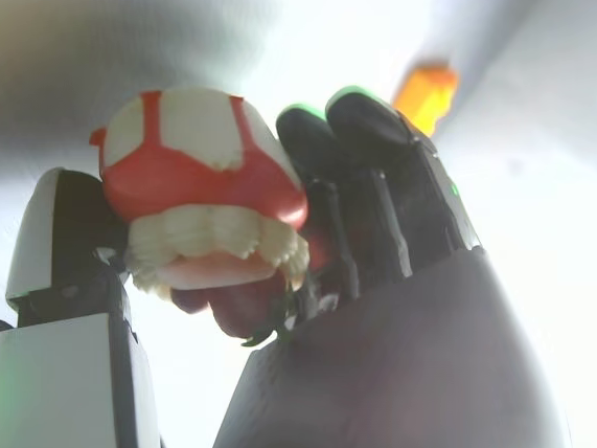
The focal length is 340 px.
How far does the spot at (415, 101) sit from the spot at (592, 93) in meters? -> 0.095 metres
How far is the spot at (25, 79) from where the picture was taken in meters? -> 0.105 metres
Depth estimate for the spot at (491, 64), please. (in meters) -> 0.233 metres
